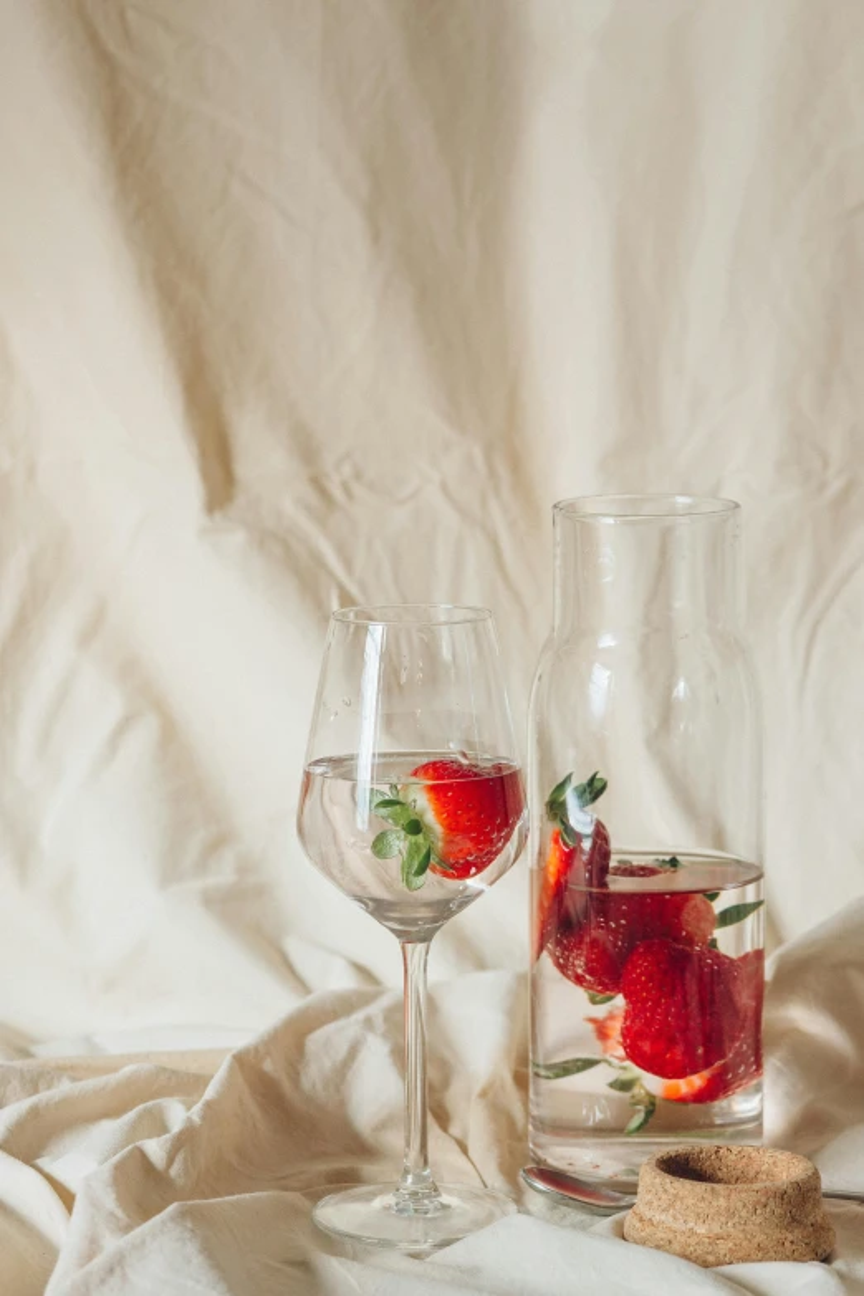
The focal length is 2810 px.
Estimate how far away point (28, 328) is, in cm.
135.9
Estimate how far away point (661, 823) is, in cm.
111.5
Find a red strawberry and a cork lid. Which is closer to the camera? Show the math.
Red strawberry: at (571, 854), depth: about 108.5 cm
Cork lid: at (730, 1205), depth: about 97.6 cm
Comparison: 97.6 < 108.5
Closer to the camera: cork lid
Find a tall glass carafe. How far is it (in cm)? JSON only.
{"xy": [644, 838], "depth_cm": 110.9}
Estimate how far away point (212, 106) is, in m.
1.334
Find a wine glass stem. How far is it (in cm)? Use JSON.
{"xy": [416, 1096], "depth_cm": 105.6}
